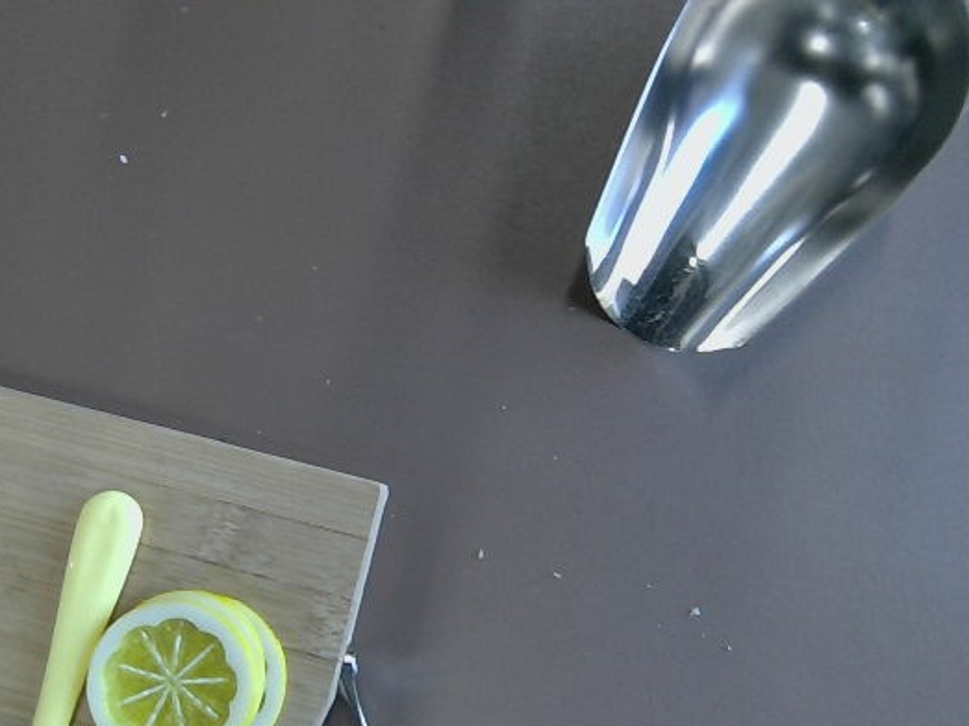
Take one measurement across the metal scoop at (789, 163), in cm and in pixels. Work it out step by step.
Actual span ~ 9.2 cm
Opposite edges: (642, 100), (889, 206)
Span in pixels = sqrt((889 - 642)**2 + (206 - 100)**2) = 269 px
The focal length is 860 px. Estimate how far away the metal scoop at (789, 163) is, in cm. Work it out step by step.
Depth = focal length * actual span / span in pixels = 860 * 9.2 / 269 = 29.4 cm
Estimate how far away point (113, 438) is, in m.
0.313
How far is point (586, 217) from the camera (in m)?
0.324
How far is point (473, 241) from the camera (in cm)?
32.6
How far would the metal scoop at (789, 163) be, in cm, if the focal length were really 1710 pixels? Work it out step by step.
Depth = focal length * actual span / span in pixels = 1710 * 9.2 / 269 = 58.5 cm
